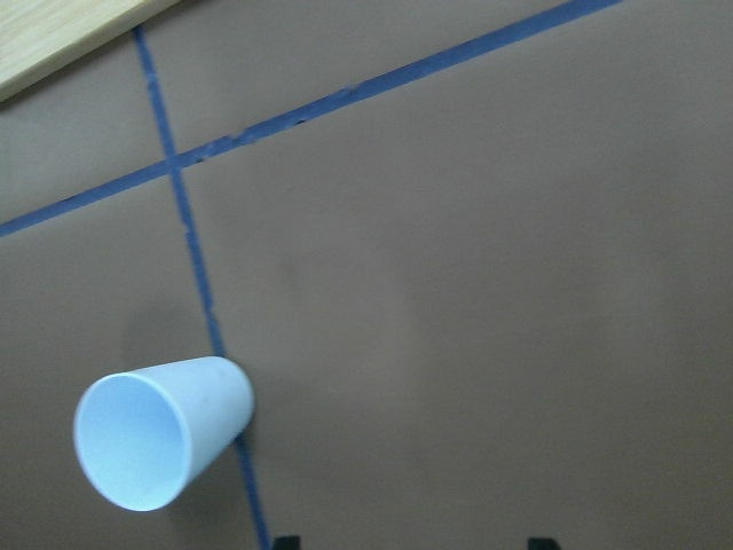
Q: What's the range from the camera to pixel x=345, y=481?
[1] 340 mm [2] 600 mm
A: [1] 340 mm
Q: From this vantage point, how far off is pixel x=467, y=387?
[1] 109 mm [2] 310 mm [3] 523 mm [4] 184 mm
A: [2] 310 mm
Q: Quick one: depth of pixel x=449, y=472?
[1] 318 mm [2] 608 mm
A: [1] 318 mm
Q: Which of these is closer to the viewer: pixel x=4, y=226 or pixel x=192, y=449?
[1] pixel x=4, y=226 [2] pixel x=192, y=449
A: [2] pixel x=192, y=449
